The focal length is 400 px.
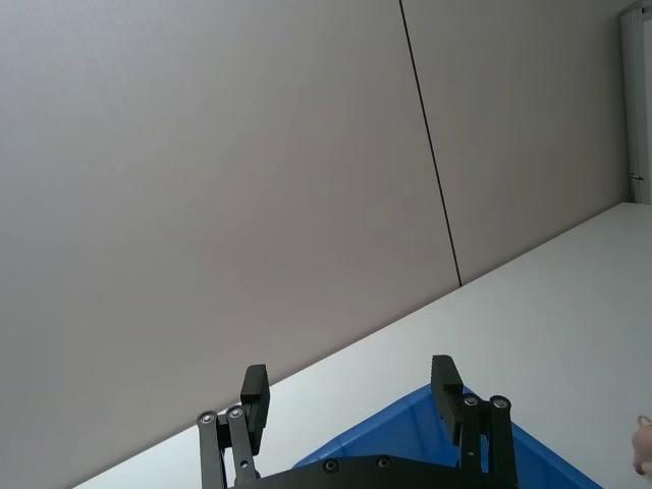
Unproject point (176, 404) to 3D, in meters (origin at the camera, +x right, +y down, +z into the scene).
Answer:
(-0.199, 0.219, 0.524)

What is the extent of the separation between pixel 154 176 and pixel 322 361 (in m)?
0.344

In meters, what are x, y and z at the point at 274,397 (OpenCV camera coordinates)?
(-0.072, 0.216, 0.544)

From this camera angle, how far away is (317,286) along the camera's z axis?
578 millimetres

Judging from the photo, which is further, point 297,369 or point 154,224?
point 297,369

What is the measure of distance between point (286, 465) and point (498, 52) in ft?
2.155

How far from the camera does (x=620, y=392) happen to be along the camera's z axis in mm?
401

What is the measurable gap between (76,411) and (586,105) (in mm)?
930

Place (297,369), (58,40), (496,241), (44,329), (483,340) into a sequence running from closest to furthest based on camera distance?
1. (58,40)
2. (44,329)
3. (483,340)
4. (297,369)
5. (496,241)

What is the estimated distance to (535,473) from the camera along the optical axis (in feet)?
0.964

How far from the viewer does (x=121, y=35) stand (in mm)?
435

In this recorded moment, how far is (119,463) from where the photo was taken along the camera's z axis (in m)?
0.506

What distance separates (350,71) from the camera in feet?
1.786

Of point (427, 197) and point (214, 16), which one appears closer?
point (214, 16)

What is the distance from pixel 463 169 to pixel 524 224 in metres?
0.179

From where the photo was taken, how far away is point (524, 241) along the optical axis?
72.9 cm

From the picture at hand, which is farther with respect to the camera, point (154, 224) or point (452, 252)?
point (452, 252)

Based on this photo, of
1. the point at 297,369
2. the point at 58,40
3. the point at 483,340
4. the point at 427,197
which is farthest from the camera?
the point at 427,197

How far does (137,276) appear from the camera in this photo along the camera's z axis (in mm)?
478

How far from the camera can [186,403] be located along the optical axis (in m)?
0.529

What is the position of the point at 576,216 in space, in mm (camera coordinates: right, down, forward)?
(482, -43, 772)

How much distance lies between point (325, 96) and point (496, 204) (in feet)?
1.160

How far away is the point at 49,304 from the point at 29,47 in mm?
271
